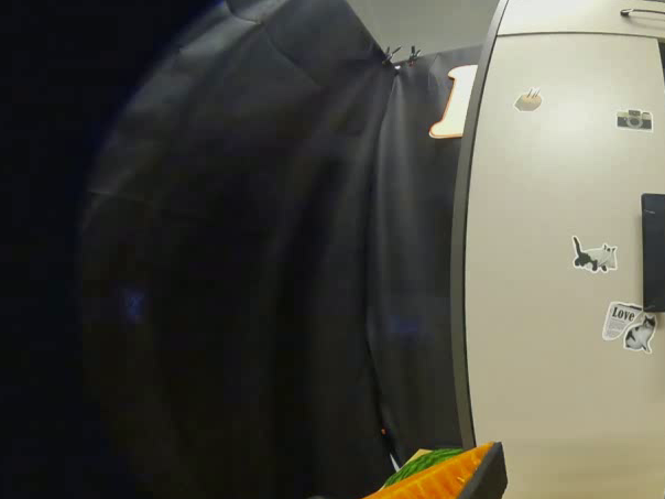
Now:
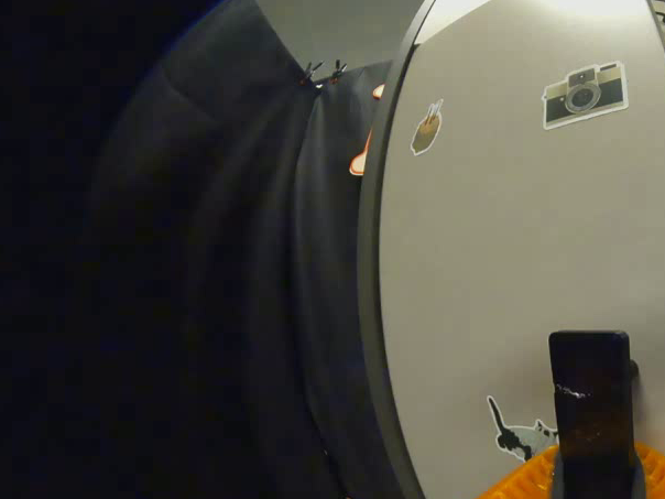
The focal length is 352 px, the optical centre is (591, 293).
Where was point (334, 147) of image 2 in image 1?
[412, 117]
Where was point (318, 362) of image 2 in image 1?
[387, 291]
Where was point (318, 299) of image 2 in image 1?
[395, 237]
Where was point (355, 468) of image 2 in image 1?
[403, 391]
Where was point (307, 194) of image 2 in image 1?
[390, 154]
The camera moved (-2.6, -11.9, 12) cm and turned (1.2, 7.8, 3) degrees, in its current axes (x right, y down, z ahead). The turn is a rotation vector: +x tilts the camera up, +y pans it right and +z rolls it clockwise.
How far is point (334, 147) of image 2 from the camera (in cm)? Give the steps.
Same point in image 1: (412, 117)
Lens distortion: too large to triangulate
Depth ≈ 55.3 cm
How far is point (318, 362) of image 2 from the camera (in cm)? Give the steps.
Same point in image 1: (387, 291)
Lens distortion: too large to triangulate
Depth ≈ 53.7 cm
